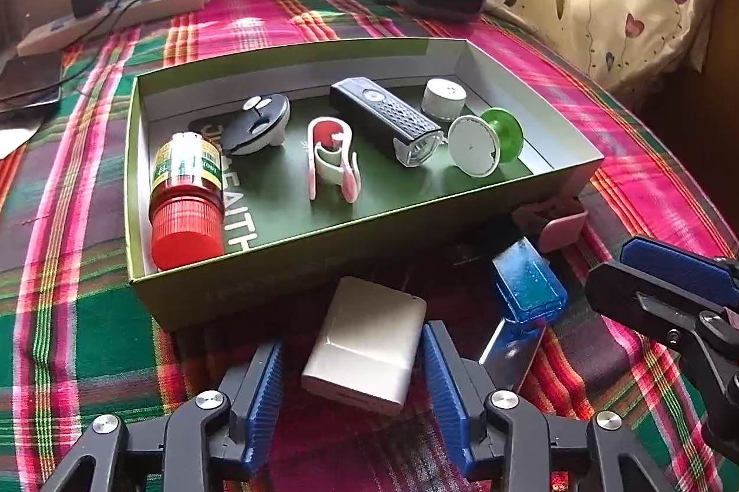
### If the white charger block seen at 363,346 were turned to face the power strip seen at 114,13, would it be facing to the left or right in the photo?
Left.

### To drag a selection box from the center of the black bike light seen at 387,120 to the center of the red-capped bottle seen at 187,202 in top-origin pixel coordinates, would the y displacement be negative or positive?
Positive.

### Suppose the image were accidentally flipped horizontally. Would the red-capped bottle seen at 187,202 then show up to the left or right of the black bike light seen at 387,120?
Right.

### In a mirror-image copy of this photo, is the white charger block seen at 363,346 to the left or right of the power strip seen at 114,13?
Left.

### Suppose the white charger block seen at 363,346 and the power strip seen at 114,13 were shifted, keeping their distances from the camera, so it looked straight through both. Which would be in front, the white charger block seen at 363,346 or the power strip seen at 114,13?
The white charger block.

